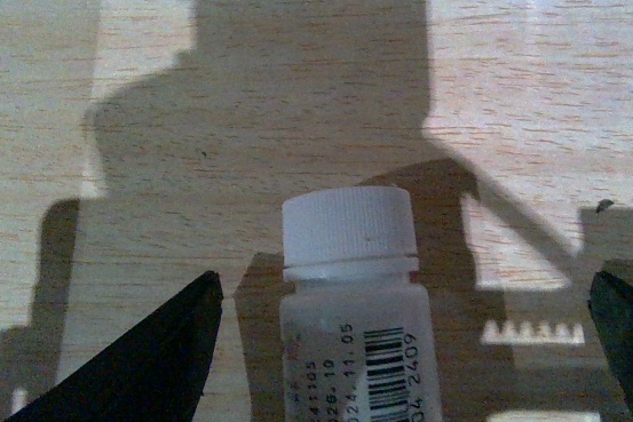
The estimated depth of the medicine bottle at (362, 393) from the camera is 7.5 centimetres.
